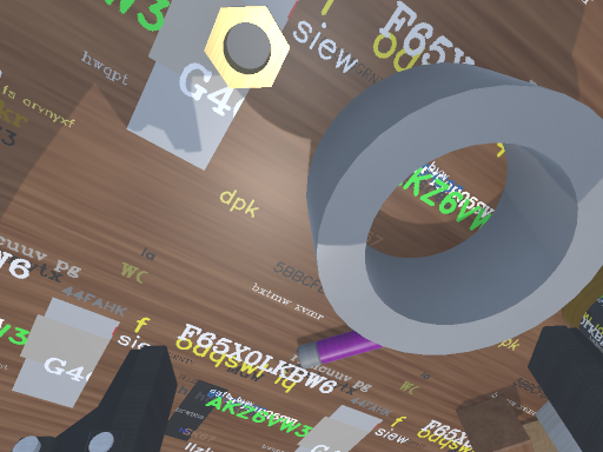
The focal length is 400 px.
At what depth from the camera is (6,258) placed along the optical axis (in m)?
0.19

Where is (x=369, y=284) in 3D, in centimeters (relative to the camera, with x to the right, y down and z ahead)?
(2.5, 2.2, 14.8)

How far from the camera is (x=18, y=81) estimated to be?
0.15 metres

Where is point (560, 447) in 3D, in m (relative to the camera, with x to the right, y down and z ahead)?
(0.164, 0.141, 0.252)

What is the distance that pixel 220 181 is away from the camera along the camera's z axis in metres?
0.17

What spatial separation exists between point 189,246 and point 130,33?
0.304 ft

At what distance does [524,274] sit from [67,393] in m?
0.25

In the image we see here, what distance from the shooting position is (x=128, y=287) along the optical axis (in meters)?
0.20

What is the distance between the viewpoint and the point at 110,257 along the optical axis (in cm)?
19.1

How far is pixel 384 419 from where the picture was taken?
26.8 cm

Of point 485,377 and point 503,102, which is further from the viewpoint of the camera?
point 485,377

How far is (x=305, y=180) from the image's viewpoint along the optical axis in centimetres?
17.7

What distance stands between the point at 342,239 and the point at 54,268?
0.14 m

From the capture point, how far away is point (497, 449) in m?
0.24

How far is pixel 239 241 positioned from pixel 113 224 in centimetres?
5.8

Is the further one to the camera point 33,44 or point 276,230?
point 276,230

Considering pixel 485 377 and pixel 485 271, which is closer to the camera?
pixel 485 271
